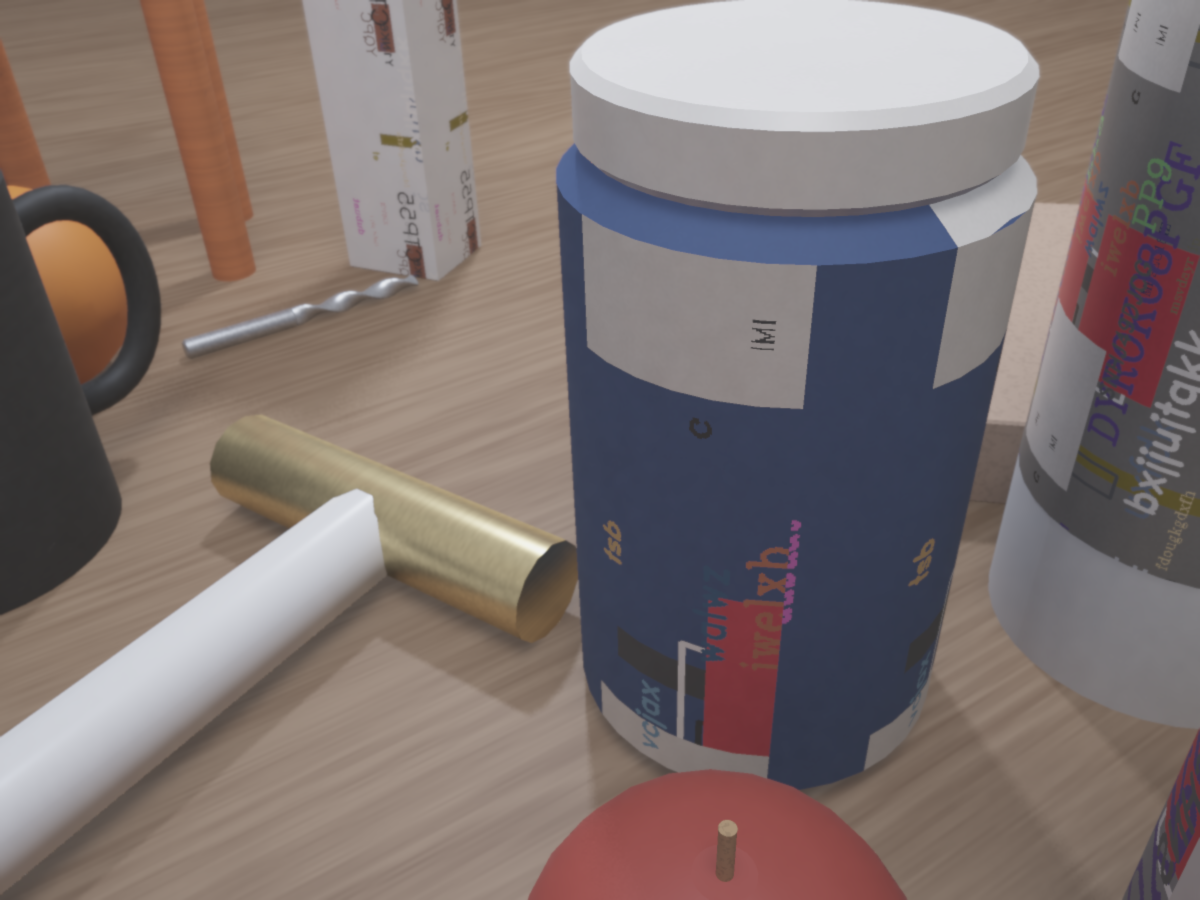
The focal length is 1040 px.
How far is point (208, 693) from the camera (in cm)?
22.8
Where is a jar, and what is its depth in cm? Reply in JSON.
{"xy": [782, 363], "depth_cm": 15.7}
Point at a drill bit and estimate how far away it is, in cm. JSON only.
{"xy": [288, 318], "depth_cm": 39.7}
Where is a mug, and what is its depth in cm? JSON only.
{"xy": [48, 400], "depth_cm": 26.9}
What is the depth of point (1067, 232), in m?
0.386
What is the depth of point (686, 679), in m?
0.202
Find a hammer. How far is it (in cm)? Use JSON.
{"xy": [267, 619], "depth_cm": 24.0}
